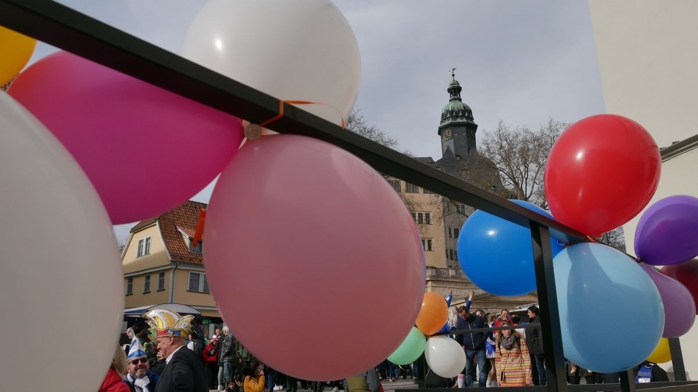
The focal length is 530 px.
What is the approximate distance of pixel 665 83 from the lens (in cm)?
881

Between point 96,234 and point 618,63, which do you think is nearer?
point 96,234

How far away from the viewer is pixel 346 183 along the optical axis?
3.72 ft

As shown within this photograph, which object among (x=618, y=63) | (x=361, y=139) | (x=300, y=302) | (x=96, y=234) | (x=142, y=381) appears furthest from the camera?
(x=618, y=63)

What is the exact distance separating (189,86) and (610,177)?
5.99 feet

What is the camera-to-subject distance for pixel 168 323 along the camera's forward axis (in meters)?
4.52

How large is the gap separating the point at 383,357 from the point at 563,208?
1.44 metres

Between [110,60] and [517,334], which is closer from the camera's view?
[110,60]

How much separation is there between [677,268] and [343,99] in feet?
9.45

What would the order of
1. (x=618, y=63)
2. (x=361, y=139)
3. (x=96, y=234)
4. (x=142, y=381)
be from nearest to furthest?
(x=96, y=234)
(x=361, y=139)
(x=142, y=381)
(x=618, y=63)

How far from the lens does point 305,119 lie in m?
1.23

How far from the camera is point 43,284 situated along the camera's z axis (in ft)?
2.32

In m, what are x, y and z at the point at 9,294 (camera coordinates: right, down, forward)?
(-0.43, 0.12, 0.67)

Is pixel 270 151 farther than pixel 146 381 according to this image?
No

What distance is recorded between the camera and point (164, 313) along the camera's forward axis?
15.5 ft

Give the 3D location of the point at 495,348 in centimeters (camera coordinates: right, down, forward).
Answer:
(237, 245, 855)

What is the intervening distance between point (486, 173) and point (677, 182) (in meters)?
18.3

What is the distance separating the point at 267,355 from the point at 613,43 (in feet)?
35.4

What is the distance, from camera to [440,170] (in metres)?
1.61

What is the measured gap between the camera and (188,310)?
19.0 meters

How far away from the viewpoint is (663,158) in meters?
8.38

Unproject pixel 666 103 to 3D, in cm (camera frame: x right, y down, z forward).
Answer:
(525, -154, 878)

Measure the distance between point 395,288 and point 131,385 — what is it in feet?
20.1
